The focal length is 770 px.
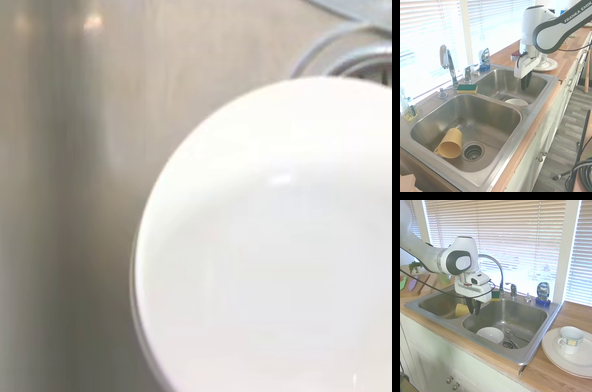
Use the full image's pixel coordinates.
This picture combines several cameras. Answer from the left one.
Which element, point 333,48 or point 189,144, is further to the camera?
point 333,48

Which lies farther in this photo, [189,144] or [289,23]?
[289,23]

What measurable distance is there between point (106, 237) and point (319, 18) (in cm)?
16.6

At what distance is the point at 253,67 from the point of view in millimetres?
425

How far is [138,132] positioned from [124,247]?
63 mm

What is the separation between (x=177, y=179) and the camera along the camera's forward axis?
319 millimetres

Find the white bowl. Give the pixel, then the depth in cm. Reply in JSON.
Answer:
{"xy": [328, 275], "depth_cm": 33.9}

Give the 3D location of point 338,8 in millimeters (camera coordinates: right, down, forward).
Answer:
(78, -102, 430)

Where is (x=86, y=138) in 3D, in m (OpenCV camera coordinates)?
(-0.059, -0.031, 0.413)

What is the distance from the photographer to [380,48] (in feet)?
1.409

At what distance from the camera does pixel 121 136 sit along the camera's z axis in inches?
16.41

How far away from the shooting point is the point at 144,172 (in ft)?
1.365

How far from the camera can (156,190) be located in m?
0.314

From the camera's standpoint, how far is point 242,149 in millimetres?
329

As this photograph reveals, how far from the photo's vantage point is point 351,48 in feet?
1.406

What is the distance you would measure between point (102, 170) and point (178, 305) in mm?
118

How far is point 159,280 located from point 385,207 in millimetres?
103
